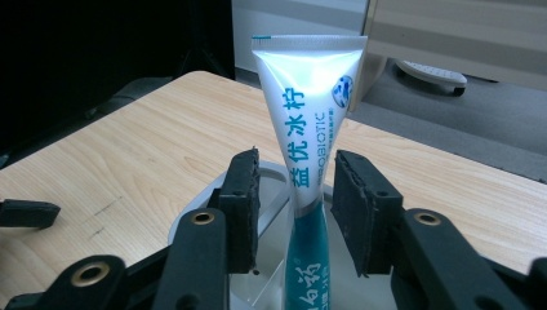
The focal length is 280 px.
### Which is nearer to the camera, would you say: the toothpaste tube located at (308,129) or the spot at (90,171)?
the toothpaste tube located at (308,129)

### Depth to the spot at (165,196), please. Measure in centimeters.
approximately 28.8 centimeters

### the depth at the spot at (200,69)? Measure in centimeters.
approximately 141.4 centimeters

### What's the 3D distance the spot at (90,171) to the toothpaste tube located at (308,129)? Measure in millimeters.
approximately 315 millimeters

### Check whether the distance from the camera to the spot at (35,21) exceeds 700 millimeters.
yes

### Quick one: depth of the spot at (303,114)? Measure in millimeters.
approximately 88 millimeters

